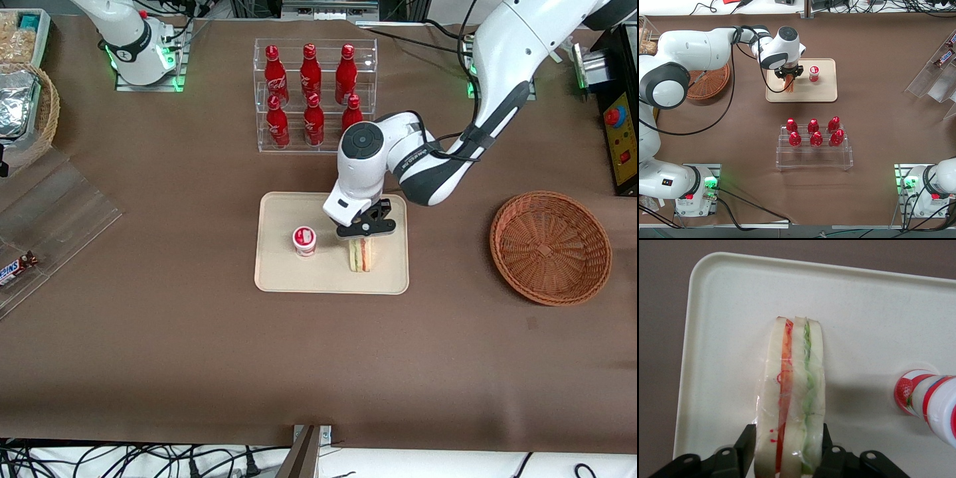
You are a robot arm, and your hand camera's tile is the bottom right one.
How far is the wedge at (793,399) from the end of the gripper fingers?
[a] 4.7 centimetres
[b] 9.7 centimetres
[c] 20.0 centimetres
[a]
